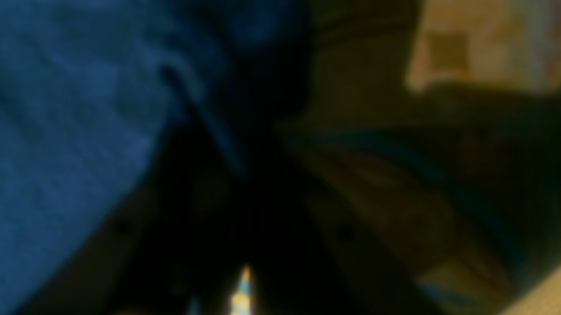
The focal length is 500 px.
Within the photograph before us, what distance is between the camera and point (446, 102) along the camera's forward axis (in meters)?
0.109

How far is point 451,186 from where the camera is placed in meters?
0.112

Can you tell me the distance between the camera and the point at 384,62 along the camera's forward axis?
112mm

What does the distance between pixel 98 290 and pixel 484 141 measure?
3.21 inches

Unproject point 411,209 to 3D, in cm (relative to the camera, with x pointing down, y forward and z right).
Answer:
(1.2, 11.6, 2.9)

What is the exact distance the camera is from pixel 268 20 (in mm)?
106

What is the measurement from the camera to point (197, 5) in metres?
0.107

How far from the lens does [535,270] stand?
0.111 meters

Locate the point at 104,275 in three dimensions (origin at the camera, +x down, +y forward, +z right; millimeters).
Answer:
(17, 69, -25)

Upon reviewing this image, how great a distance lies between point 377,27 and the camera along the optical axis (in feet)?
0.363

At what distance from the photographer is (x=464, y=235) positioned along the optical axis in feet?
0.372

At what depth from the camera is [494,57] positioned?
4.10 inches

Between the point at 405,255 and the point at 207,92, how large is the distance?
58 millimetres

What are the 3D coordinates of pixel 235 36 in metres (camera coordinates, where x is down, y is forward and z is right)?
(-0.025, 0.107, -0.010)

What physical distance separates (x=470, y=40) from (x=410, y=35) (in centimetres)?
1.2

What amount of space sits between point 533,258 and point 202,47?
8.3 centimetres
